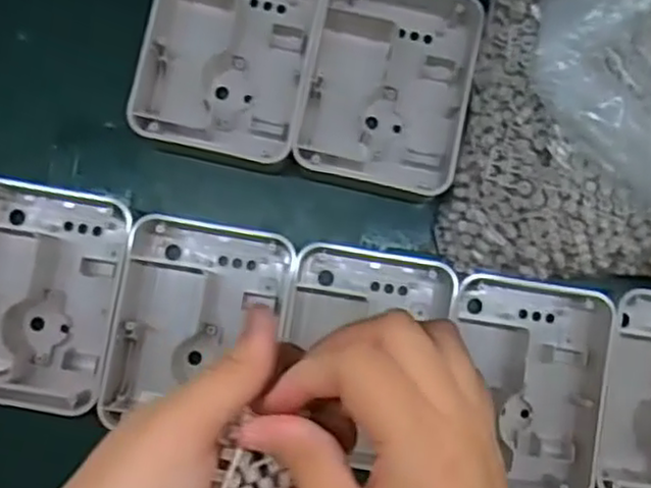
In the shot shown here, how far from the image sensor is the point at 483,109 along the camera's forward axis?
42.2 centimetres

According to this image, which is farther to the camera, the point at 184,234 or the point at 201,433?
the point at 184,234

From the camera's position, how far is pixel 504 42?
1.323 ft

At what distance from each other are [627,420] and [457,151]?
20.9 cm

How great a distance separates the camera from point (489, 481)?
0.216m

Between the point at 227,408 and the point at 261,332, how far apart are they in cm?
2.8

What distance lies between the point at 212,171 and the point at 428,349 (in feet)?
0.882

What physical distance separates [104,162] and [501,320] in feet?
0.904

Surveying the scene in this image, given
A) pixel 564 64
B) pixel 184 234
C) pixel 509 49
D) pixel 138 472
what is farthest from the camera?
pixel 184 234

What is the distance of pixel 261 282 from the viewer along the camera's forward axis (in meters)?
0.461

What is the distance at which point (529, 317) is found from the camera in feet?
1.514

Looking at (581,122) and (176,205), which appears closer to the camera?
(581,122)

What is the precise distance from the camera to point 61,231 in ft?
1.488

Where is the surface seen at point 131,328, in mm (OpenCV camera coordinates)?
(-117, 51, 436)

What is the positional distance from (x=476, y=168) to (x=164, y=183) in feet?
0.652

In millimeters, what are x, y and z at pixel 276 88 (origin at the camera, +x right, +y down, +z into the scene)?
(-32, -101, 466)

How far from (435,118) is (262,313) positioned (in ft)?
0.849

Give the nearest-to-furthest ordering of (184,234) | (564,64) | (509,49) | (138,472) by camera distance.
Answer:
(138,472) < (564,64) < (509,49) < (184,234)

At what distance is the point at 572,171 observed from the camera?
390 millimetres

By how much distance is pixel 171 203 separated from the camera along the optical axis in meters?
0.469

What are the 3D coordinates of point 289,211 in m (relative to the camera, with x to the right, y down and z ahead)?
(-0.023, -0.021, 0.462)

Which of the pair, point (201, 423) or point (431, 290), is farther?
point (431, 290)

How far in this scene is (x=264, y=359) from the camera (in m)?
0.239
